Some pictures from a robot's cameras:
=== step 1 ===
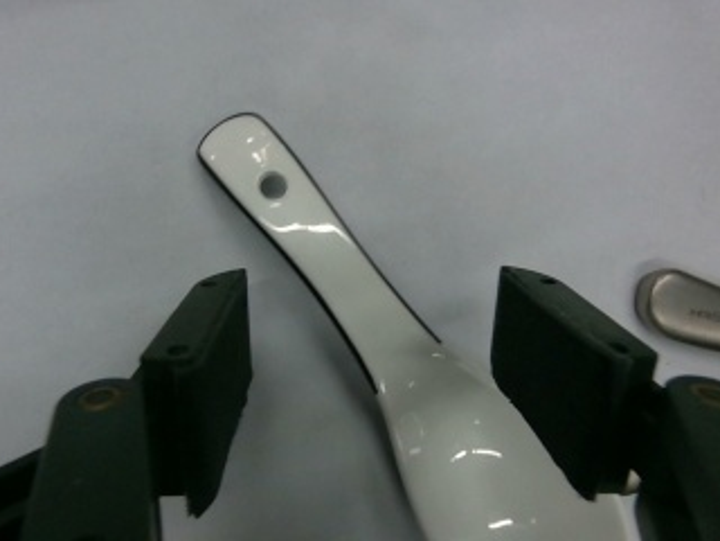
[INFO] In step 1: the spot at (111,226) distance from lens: 10.4 centimetres
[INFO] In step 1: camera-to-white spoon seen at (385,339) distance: 11.5 centimetres
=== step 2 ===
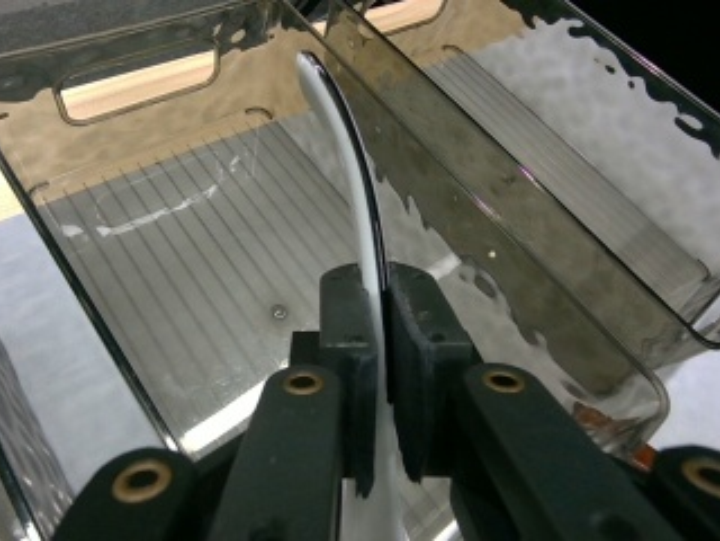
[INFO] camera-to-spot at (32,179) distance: 23.2 centimetres
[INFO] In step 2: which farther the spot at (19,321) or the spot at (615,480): the spot at (19,321)
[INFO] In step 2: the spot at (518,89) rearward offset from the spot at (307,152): 8.0 centimetres
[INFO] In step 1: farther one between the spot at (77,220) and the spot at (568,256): the spot at (568,256)
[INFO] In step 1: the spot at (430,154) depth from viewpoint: 12.2 centimetres
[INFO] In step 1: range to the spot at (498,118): 12.6 centimetres
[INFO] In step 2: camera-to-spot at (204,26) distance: 23.8 centimetres
